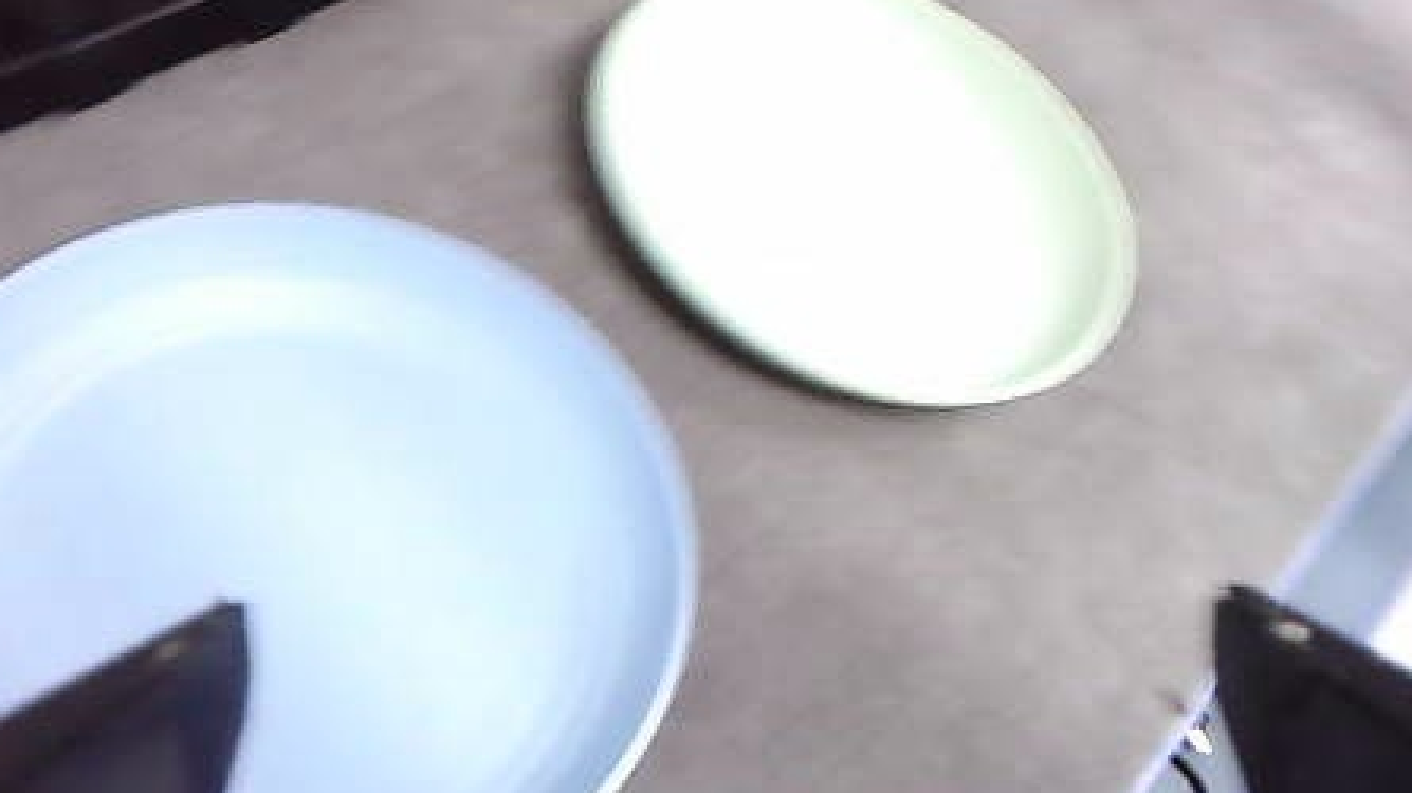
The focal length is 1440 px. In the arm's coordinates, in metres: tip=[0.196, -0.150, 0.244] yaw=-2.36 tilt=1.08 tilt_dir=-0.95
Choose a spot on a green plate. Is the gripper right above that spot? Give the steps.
Green plate: pixel (832, 160)
Where the gripper would land: below the image
Offset right in the image: about 0.106 m
Offset up in the image: about 0.329 m
Image right, in the arm's axes = (cos(yaw), sin(yaw)) = (cos(-2.36), sin(-2.36)) = (-0.710, -0.704)
Image up, in the arm's axes = (-sin(yaw), cos(yaw)) = (0.704, -0.710)
Move = offset right * image right + offset up * image up = 0.106 * (-0.710, -0.704) + 0.329 * (0.704, -0.710) = (0.156, -0.308) m
Goal = tip + move = (0.196, -0.150) + (0.156, -0.308) = (0.352, -0.458) m
Length of the move = sqrt(0.156^2 + (-0.308)^2) = 0.345 m
Lined up (within 0.02 m)? 0.345 >= 0.02, so no
